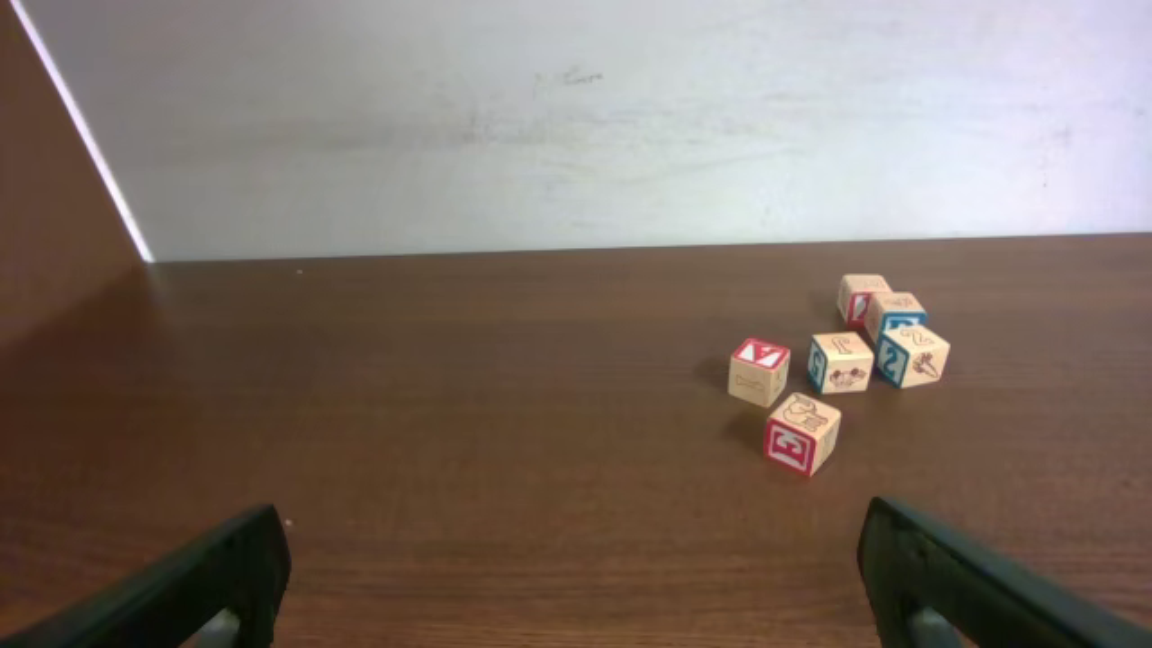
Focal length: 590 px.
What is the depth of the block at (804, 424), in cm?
33.7
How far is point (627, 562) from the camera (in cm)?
28.8
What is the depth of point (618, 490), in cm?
33.0
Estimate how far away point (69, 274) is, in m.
0.59
